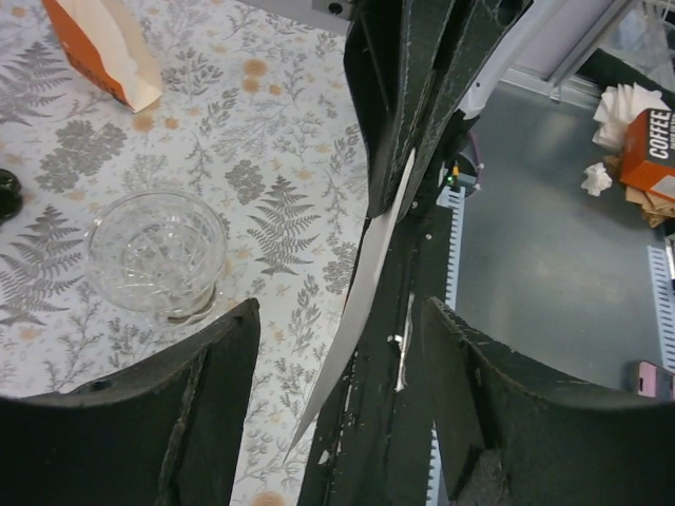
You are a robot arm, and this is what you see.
Comparing the point at <297, 483> and the point at <479, 265>, the smaller distance from the camera belongs to the point at <297, 483>.
The distance from the camera to the point at <47, 350> is 18.1 inches.
The point at <628, 317> is at a depth of 25.0 inches.
The point at <484, 266> and the point at <47, 350> sit about 22.6 inches from each other.
The estimated depth of the point at <258, 197> from the camera is 23.2 inches.
From the lens, the point at <475, 228> is about 25.3 inches away.
